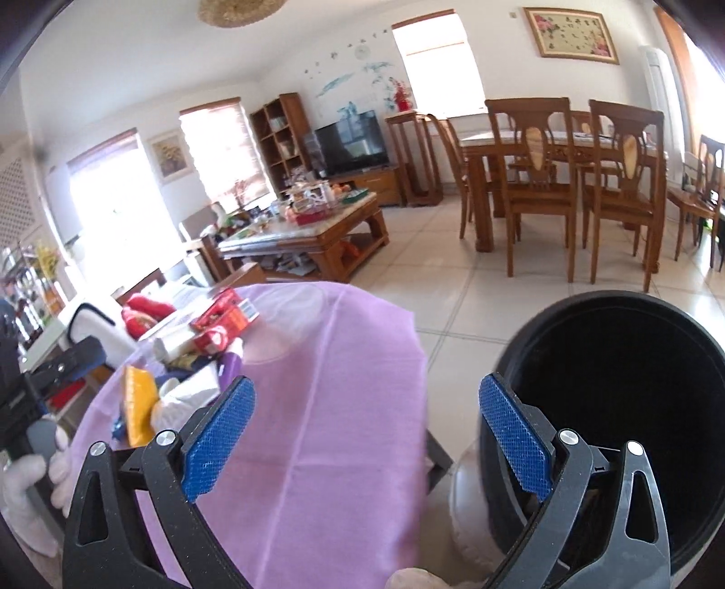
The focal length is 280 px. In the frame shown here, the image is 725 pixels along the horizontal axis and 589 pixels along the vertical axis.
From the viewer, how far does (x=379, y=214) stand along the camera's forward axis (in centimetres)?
227.6

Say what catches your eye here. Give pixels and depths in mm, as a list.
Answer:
- cluttered coffee table (313, 227): 1793 mm
- black bin (529, 329): 220 mm

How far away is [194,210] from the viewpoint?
318.1cm

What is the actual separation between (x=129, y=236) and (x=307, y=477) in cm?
378.3

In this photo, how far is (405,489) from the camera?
15.2cm

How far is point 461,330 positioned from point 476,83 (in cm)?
295.0

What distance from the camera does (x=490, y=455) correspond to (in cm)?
14.8

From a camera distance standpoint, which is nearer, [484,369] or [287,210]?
[484,369]

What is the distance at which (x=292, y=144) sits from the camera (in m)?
3.691

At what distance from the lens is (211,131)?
313.6cm

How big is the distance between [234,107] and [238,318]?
4.737 m

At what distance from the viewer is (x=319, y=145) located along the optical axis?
3481 mm

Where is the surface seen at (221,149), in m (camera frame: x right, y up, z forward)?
(-2.114, 2.305, 3.343)

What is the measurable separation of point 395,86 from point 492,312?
3.110 meters

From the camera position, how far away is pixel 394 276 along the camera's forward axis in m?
1.912

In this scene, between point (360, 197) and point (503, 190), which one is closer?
point (503, 190)

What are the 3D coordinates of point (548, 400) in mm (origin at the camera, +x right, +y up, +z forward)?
(198, -104, 241)

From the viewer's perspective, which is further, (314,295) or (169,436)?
(314,295)
